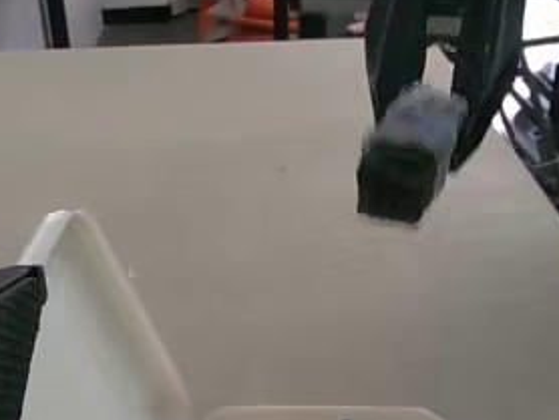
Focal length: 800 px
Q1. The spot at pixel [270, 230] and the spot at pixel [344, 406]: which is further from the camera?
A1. Of the spot at pixel [270, 230] and the spot at pixel [344, 406], the more distant from the viewpoint is the spot at pixel [270, 230].

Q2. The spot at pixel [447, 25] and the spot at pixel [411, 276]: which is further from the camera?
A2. Of the spot at pixel [447, 25] and the spot at pixel [411, 276], the more distant from the viewpoint is the spot at pixel [411, 276].

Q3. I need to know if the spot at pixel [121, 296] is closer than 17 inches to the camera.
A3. Yes.

